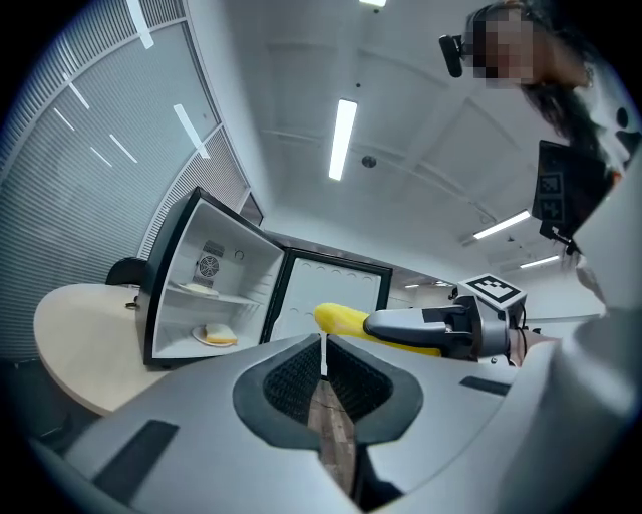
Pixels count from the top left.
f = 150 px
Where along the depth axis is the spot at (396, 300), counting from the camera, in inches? 165.5 inches
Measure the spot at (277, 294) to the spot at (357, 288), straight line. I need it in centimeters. 30.5 centimeters
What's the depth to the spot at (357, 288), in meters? 0.540 meters
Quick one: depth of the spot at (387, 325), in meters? 0.130 meters
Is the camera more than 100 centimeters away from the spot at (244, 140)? yes
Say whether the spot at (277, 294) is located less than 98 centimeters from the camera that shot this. yes
